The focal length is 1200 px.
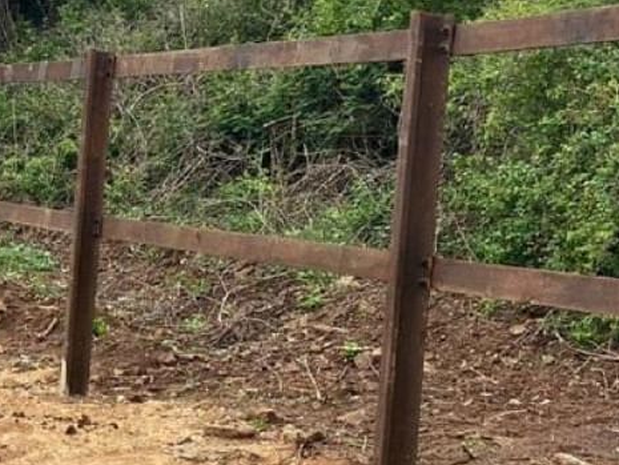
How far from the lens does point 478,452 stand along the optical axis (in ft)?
17.4

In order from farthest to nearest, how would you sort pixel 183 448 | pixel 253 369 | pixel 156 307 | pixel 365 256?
pixel 156 307
pixel 253 369
pixel 183 448
pixel 365 256

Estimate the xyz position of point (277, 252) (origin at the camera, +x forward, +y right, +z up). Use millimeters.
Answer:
(4687, -128, -77)

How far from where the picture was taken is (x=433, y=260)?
13.6 feet

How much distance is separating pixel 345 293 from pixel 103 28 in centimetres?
905

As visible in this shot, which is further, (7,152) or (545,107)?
(7,152)

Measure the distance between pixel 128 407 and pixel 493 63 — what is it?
383cm

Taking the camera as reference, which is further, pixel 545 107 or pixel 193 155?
pixel 193 155

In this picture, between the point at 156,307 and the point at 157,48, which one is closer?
the point at 156,307

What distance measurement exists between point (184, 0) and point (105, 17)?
6.44ft

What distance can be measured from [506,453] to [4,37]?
15.5 metres

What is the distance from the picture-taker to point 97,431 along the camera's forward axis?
5365mm

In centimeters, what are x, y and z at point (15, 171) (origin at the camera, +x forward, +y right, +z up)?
(1307, -328, 69)

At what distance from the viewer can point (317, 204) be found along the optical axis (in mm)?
9176

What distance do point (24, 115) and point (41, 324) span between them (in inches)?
269

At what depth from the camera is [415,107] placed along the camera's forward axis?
4173 millimetres

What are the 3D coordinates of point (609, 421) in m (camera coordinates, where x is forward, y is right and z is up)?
(5.95, 1.38, -0.89)

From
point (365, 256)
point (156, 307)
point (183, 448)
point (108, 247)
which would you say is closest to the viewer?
point (365, 256)

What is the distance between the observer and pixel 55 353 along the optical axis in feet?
23.5

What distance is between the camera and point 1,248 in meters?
10.8

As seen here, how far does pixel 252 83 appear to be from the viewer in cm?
1089

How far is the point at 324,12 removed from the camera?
38.0ft

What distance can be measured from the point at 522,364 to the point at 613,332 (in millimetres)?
506
